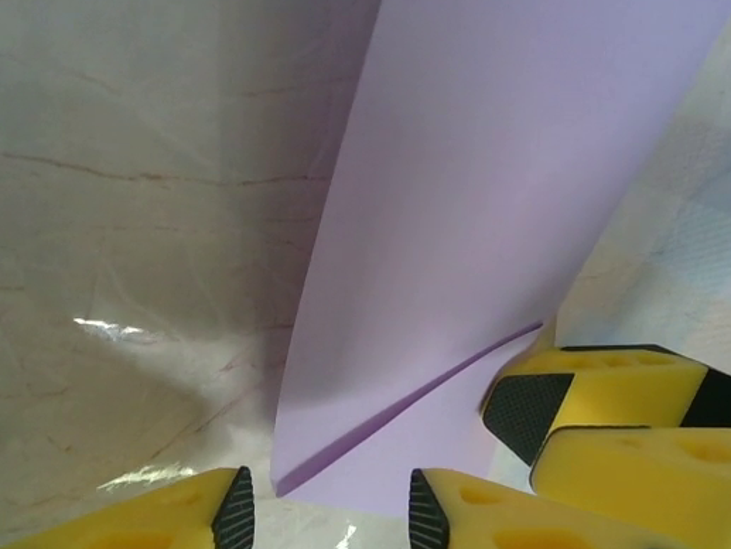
Q: Is point (407, 40) or point (720, 41) the nearer one?
A: point (407, 40)
Q: Estimate how far point (728, 405) lies from point (433, 351) in the physical scene. A rough figure will do. Say it as you would aloud.
A: ten centimetres
Q: For this image, determine the depth of point (591, 522). A rough figure will do. Say it as you would aloud.
A: seven centimetres
Q: Straight-line distance, point (591, 522) to point (407, 40)? A rough figure will do. Say it as you would aloud.
A: seven centimetres
Q: What is the depth value of point (433, 351)? A rough figure will do. Say it as you would aloud.
A: thirteen centimetres
Q: I'd like the distance from the camera to point (576, 153). A rough figure will do. Say it as you would aloud.
A: thirteen centimetres
